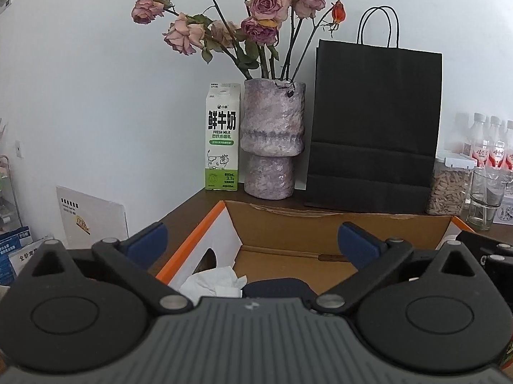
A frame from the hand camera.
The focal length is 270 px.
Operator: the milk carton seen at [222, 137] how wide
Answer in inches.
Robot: 2.8
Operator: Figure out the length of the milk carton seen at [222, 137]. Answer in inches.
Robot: 9.4
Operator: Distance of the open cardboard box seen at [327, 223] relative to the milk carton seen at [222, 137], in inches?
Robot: 12.4
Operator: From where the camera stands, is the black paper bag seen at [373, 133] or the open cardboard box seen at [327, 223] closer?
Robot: open cardboard box
